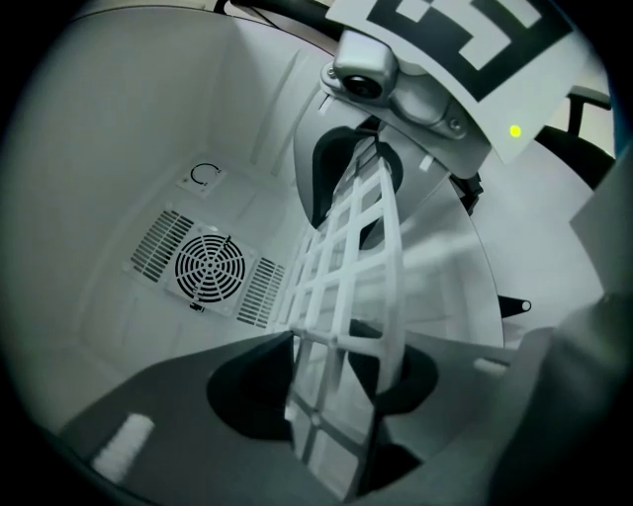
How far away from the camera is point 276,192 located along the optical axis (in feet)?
0.749

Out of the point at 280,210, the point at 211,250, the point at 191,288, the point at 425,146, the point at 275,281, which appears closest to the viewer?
the point at 425,146

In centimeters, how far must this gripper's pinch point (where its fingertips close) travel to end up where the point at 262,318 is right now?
9.6

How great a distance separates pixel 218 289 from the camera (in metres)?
0.144

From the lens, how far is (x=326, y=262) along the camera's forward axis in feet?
0.342

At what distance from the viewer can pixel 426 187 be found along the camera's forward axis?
0.243ft

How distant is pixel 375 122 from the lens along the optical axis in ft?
0.232

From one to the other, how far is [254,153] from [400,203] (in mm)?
214

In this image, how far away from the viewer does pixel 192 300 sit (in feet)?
0.414

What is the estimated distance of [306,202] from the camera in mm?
123

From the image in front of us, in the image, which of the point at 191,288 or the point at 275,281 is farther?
the point at 275,281

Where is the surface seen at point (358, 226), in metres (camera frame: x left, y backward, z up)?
(-0.027, -0.098, 0.017)

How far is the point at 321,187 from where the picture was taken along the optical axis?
114 mm

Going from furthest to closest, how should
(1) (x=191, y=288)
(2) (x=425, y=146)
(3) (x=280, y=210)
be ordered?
(3) (x=280, y=210), (1) (x=191, y=288), (2) (x=425, y=146)

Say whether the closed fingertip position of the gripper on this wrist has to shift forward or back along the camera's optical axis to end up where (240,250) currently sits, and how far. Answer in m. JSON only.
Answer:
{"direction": "forward", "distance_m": 0.064}

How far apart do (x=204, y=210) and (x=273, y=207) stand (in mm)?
98

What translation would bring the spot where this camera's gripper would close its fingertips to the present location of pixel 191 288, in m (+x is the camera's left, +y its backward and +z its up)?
(0.143, -0.018, 0.014)

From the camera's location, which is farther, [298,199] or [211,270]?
[298,199]

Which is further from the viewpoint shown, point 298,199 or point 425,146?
point 298,199

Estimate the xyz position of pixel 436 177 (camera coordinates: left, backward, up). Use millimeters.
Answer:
(-69, -68, 43)

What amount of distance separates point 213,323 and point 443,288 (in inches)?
11.18

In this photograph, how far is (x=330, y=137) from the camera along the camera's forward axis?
8.2 cm

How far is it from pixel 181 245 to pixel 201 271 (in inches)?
1.61

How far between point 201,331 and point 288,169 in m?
0.242

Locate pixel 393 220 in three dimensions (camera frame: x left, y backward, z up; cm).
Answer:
(-3.9, -7.2, 1.6)

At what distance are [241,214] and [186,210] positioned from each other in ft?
0.242

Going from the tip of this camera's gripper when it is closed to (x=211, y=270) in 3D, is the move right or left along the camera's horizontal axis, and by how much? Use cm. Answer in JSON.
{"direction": "left", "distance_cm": 12.8}
